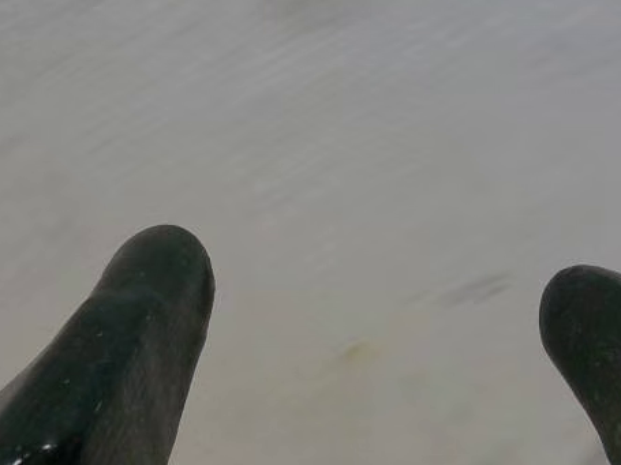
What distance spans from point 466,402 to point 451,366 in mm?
36

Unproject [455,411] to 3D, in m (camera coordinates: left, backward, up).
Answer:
(-0.079, -0.298, -0.098)

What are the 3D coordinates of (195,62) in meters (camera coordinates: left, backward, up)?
(0.035, -0.172, 0.052)

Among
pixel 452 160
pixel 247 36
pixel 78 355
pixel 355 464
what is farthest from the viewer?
pixel 355 464

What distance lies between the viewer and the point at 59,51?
16.5 centimetres

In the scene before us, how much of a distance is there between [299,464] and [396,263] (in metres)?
0.146

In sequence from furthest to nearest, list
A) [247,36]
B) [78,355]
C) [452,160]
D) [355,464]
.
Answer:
[355,464]
[452,160]
[247,36]
[78,355]

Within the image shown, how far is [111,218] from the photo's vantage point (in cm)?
20.0

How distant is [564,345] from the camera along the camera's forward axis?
0.310ft

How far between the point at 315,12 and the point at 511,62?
6.8 centimetres

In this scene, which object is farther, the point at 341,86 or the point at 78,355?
the point at 341,86

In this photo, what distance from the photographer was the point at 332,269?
22.7cm

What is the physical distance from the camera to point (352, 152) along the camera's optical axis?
0.197 m

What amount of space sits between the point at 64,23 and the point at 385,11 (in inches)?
3.64

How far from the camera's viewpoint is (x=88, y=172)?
0.189 m

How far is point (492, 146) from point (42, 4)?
150 millimetres

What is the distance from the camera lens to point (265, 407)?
27.3cm

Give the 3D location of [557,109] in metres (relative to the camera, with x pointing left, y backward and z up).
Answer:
(-0.089, -0.196, 0.044)

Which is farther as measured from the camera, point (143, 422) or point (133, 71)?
point (133, 71)

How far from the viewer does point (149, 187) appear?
0.195 m

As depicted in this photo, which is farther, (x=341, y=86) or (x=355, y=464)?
(x=355, y=464)

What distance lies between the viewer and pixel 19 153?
0.597 ft

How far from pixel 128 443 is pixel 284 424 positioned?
0.753 feet
